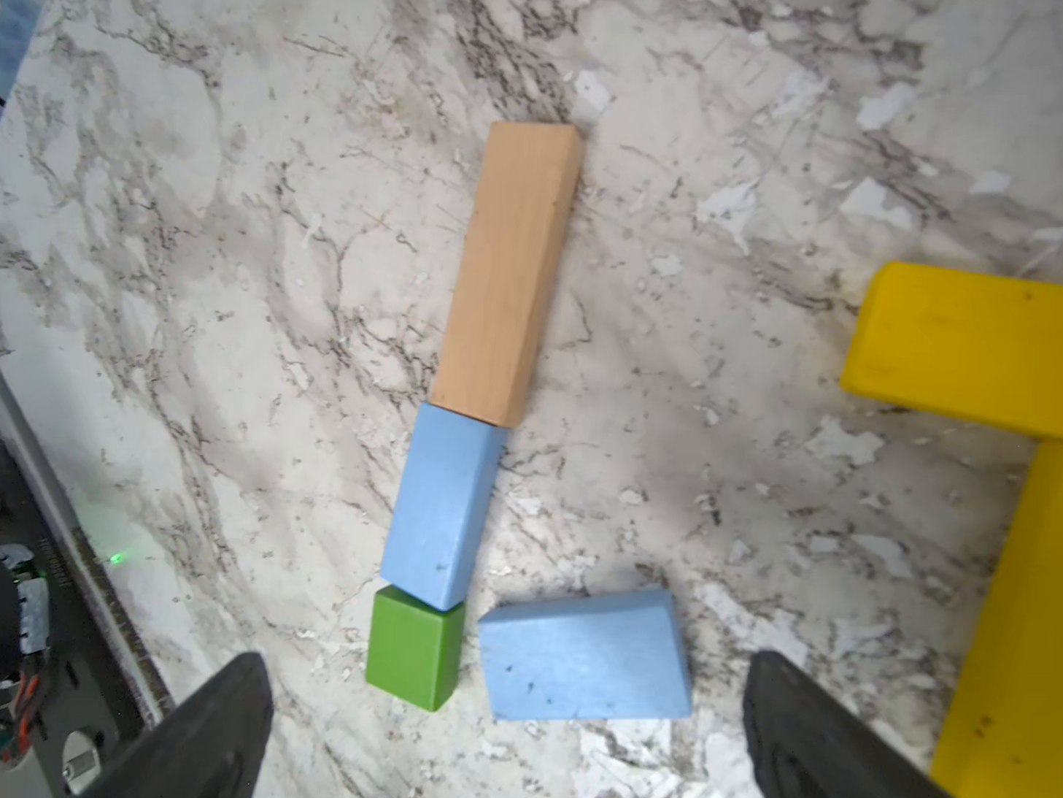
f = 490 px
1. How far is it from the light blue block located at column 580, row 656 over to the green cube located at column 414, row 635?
Roughly 5.7 cm.
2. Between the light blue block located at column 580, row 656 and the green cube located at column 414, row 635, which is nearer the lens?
The light blue block is closest.
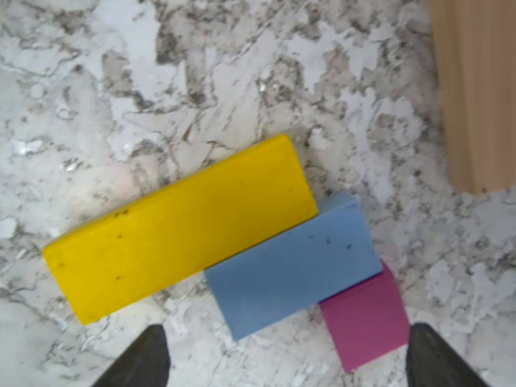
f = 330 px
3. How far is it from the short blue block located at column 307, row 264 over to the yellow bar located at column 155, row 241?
Roughly 5.4 cm.
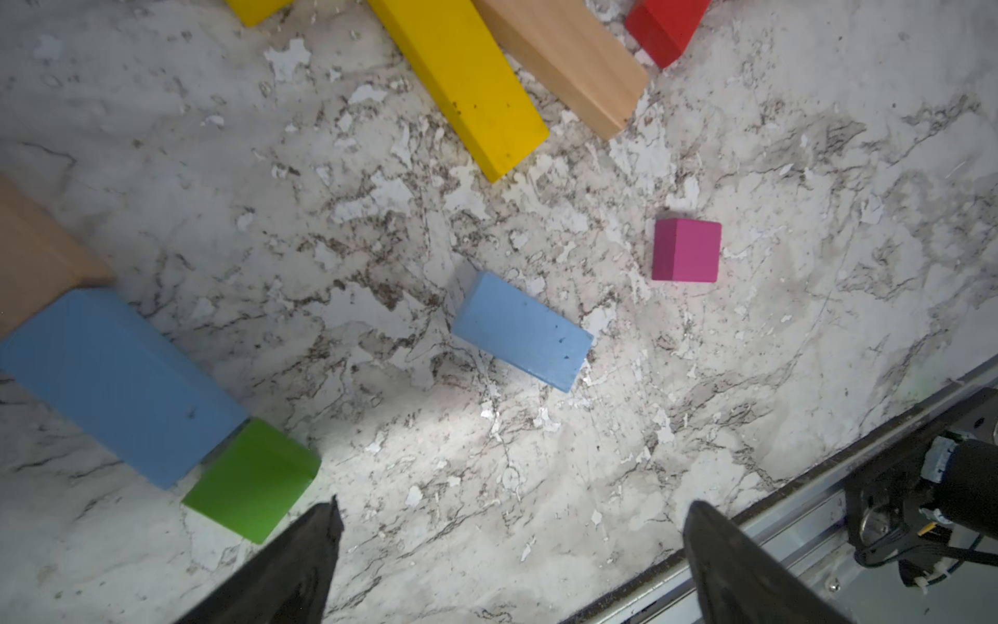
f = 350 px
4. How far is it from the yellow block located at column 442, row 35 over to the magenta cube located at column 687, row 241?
Roughly 14.1 cm.
